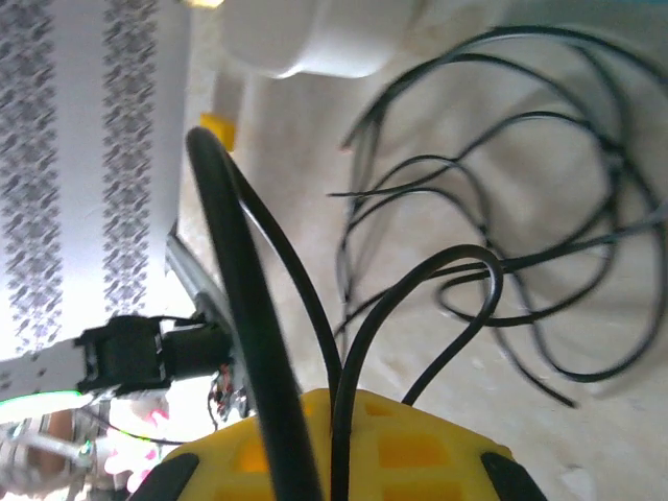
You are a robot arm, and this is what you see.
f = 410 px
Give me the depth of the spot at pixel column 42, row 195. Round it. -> 62 centimetres
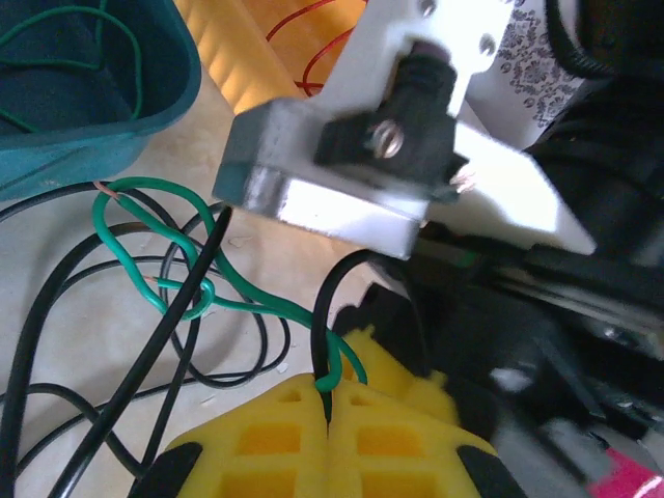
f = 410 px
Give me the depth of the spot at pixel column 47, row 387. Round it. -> 16 centimetres
